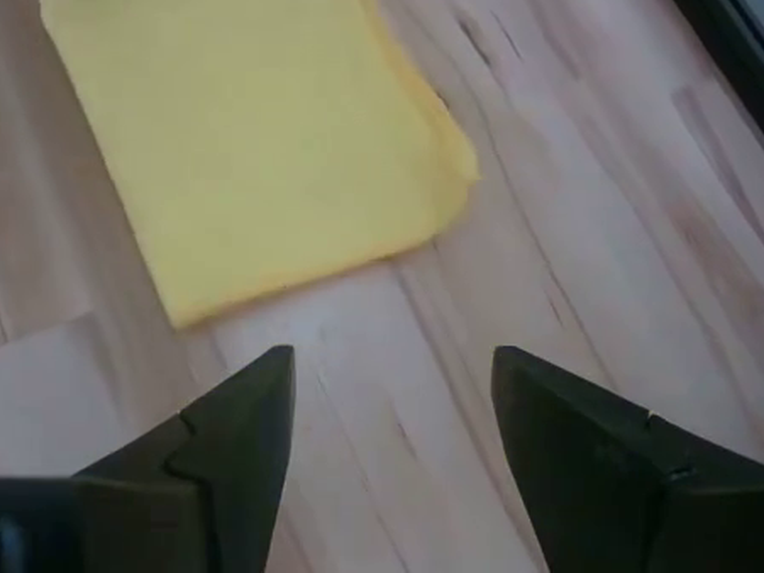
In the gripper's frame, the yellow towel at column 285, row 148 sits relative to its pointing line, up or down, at 0.9 inches up.
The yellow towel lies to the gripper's left.
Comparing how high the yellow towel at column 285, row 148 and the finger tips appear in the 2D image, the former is higher.
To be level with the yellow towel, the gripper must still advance 5.7 inches.
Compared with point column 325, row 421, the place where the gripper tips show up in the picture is higher.
